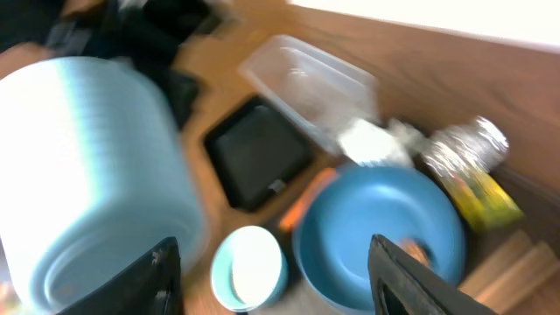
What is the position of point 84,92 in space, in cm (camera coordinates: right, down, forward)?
(-7.7, -2.5, 11.2)

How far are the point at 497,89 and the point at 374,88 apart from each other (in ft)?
0.649

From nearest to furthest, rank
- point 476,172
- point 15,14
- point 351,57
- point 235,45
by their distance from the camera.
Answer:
point 15,14 → point 476,172 → point 351,57 → point 235,45

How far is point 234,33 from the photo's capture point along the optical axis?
1.005 m

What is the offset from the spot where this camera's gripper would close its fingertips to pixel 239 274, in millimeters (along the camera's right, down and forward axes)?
(-61, 155, 361)

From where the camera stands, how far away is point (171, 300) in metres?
0.083

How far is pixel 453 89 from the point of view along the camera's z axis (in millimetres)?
474

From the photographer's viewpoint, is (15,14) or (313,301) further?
(313,301)

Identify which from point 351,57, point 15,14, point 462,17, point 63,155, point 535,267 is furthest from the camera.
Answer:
point 351,57

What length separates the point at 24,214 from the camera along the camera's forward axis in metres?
0.091

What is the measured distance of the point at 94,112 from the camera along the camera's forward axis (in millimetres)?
109

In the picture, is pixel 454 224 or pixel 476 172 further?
pixel 476 172

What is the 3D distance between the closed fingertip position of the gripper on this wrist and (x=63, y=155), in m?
0.081

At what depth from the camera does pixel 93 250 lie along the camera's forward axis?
0.329ft

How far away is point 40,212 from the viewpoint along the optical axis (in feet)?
0.296

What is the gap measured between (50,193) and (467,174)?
0.427 metres

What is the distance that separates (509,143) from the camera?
15.10 inches

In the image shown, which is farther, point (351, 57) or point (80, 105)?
point (351, 57)

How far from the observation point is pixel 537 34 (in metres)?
0.439

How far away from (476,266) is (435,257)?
1.67 inches

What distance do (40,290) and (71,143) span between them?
52 millimetres

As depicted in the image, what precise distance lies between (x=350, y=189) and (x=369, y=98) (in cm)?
15.7

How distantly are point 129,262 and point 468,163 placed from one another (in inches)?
16.03

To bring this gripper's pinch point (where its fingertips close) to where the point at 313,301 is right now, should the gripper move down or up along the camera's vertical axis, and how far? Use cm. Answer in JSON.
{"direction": "down", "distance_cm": 16.5}

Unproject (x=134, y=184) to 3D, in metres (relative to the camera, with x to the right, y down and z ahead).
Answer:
(-0.051, 0.010, 0.101)

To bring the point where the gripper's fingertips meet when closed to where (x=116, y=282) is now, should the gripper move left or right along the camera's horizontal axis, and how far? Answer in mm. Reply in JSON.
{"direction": "left", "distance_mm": 35}

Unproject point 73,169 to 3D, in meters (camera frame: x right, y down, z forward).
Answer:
(-0.069, 0.004, 0.095)
